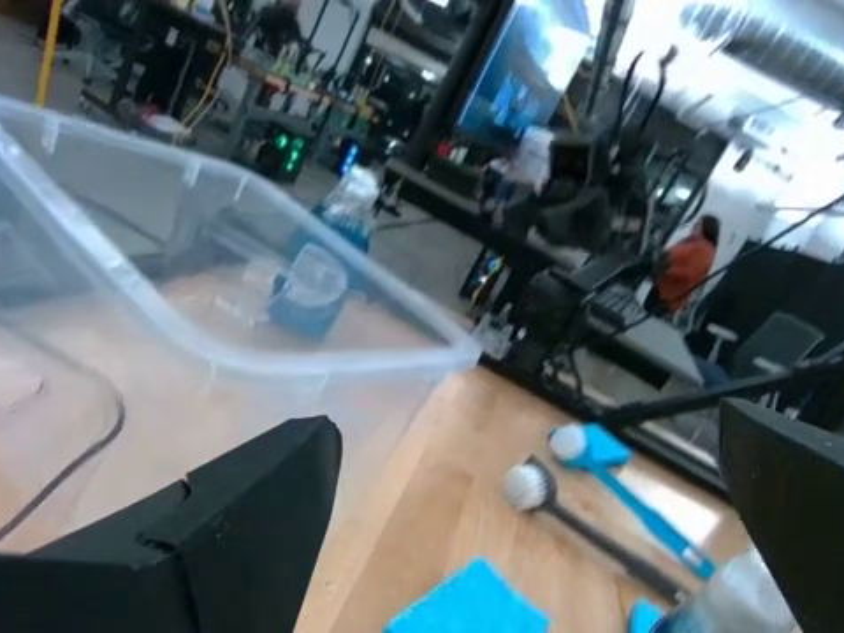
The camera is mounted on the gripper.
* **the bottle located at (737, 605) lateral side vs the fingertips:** Right.
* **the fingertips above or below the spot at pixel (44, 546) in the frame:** Above.
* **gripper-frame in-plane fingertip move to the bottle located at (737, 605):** Right: 14.2 cm and down: 20.6 cm.
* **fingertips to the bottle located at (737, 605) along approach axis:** 15.2 cm.
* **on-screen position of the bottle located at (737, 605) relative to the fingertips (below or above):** Below.
